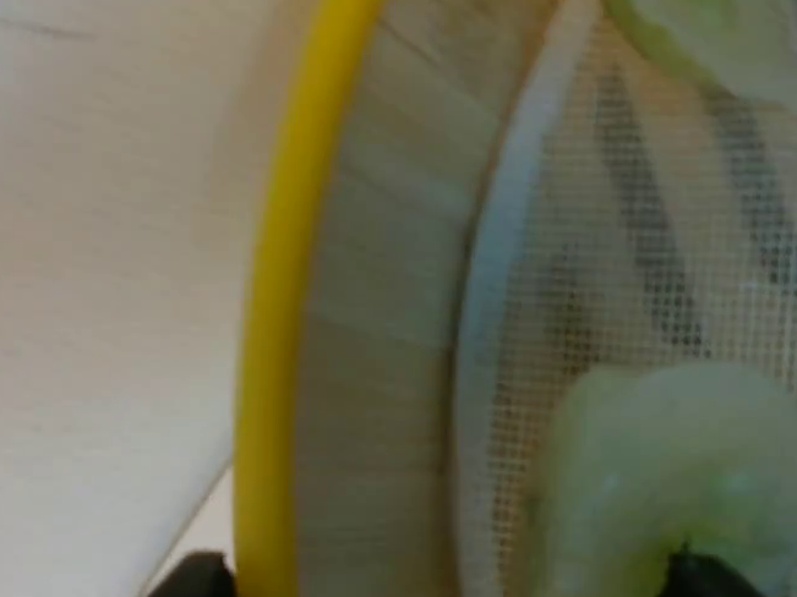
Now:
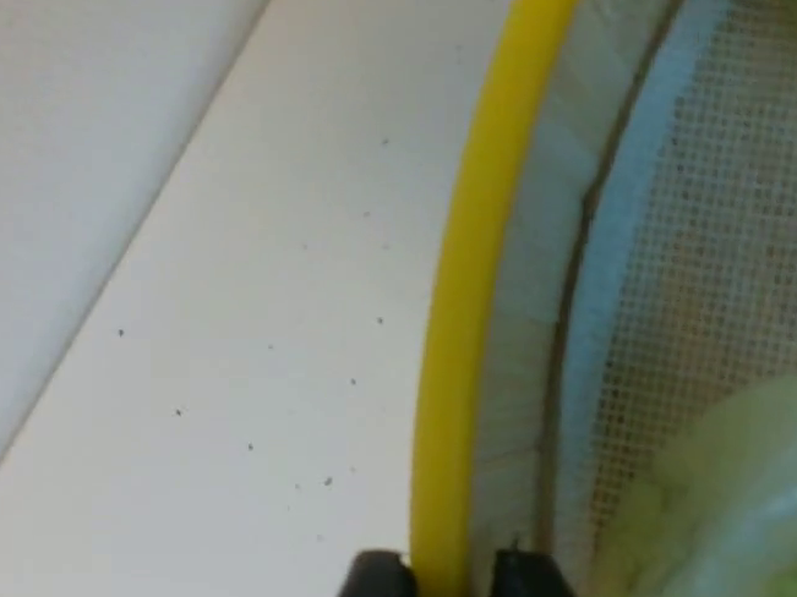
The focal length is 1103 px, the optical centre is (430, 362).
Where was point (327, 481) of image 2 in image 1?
out of view
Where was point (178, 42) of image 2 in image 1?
hidden
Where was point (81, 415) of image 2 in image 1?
out of view
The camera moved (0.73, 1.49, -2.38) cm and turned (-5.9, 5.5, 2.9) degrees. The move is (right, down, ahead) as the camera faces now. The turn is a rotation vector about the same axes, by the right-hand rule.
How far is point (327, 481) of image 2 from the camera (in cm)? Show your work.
In image 1: out of view, so can't triangulate
Depth by eye ≈ 19.2 cm
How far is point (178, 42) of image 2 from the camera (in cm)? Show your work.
In image 1: hidden, so can't triangulate
Depth by eye ≈ 20.5 cm
